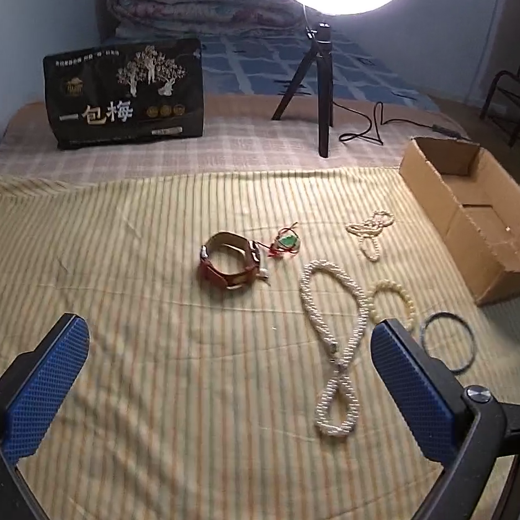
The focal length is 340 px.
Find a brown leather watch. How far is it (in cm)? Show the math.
Pixel: (219, 241)
Edges: (199, 269), (259, 250)
Apparent size = sqrt((259 - 199)^2 + (269 - 250)^2) = 63 px
Real size: about 5.9 cm
Distance = focal length * real size / apparent size = 340 * 5.9 / 63 = 31.8 cm
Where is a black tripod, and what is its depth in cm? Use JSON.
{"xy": [321, 39], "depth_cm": 43.6}
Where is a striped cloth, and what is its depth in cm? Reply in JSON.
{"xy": [185, 431], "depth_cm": 21.8}
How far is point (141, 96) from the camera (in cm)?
46.0
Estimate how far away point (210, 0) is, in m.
0.989
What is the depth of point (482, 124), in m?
1.547
